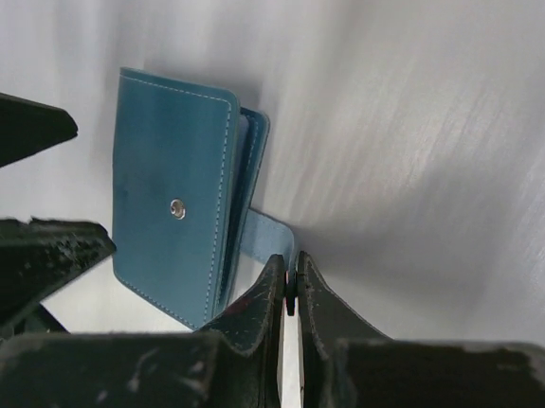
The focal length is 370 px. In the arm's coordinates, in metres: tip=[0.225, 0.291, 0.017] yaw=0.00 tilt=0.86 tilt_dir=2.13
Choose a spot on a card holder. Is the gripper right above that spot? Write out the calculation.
Card holder: pixel (188, 148)
Going straight down, the gripper lands at: (300, 259)
Offset right in the picture ≈ -0.041 m
Offset up in the picture ≈ 0.045 m
Picture right, in the arm's axes = (cos(yaw), sin(yaw)) = (cos(0.00), sin(0.00)) = (1.000, 0.000)
Picture up, in the arm's axes = (-sin(yaw), cos(yaw)) = (0.000, 1.000)
Move = offset right × picture right + offset up × picture up = -0.041 × (1.000, 0.000) + 0.045 × (0.000, 1.000) = (-0.041, 0.045) m
Target = tip + move = (0.225, 0.291) + (-0.041, 0.045) = (0.184, 0.336) m
Length of the move = √((-0.041)² + 0.045²) = 0.061 m
Lined up (within 0.02 m)? 0.061 ≥ 0.02, so no
